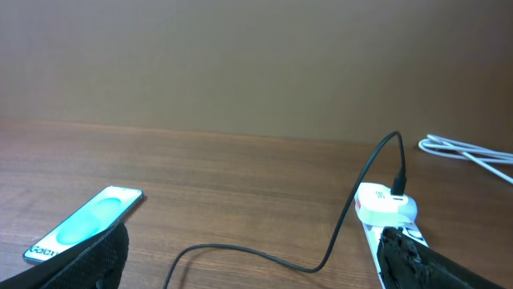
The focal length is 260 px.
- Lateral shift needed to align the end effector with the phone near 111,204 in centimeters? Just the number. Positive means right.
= -21
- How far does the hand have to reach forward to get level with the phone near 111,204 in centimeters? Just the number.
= 24
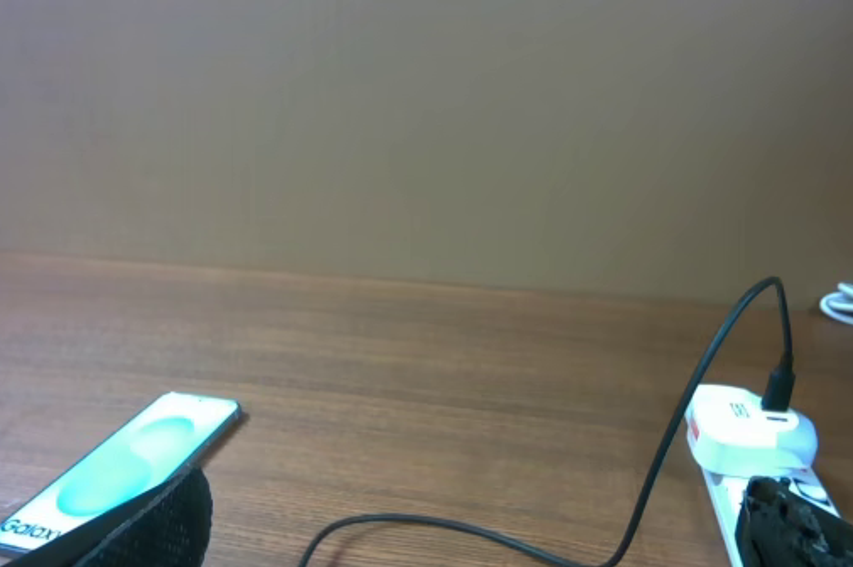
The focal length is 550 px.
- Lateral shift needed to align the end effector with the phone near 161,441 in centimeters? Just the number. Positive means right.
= -22
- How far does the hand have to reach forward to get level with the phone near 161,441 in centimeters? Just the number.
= 23
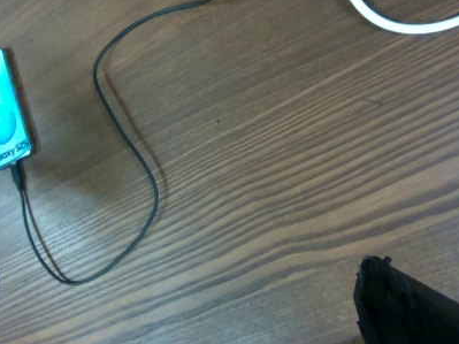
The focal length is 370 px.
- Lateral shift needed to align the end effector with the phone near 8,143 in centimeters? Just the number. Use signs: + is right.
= -21
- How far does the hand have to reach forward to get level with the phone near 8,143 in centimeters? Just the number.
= 34
